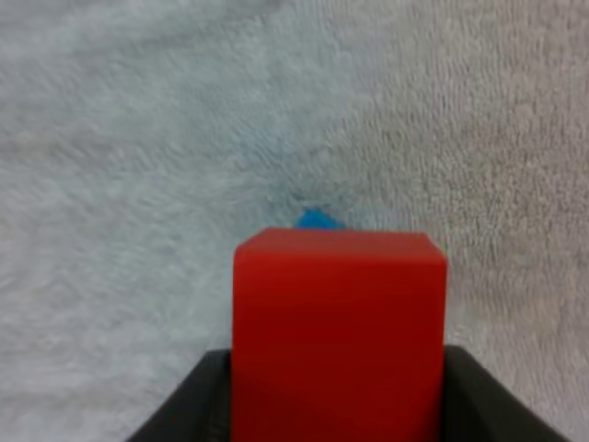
Measured from the camera, the point at 314,262 is 0.10 m away.
Checking the point at 474,426 against the point at 8,389, the farther from the camera turns out to be the point at 8,389.
The point at 152,337 has a depth from the camera of 0.25 m.
Checking the point at 254,412 against the point at 151,189, the farther from the camera turns out to be the point at 151,189.
Measured in 3D, the distance from the point at 152,337 to the point at 73,40 is 0.13 m.
The estimated distance from the point at 151,189 to the point at 474,426 is 0.19 m.
The depth of the point at 73,40 is 0.24 m.
